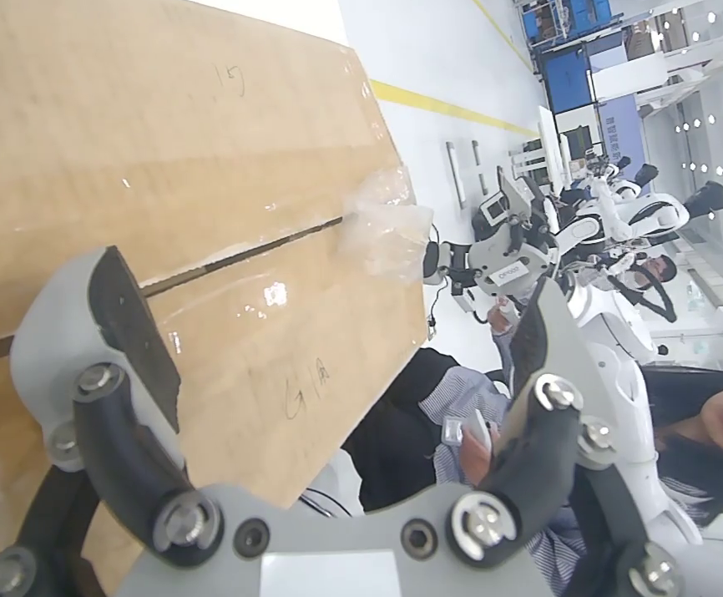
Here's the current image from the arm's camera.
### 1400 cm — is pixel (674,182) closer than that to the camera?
Yes

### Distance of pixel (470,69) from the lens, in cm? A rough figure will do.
372 cm

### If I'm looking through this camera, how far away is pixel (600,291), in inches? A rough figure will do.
16 in

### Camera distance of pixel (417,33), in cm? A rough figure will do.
265 cm

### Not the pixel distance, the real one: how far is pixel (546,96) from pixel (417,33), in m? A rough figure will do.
5.20 m

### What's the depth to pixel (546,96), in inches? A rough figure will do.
263 in

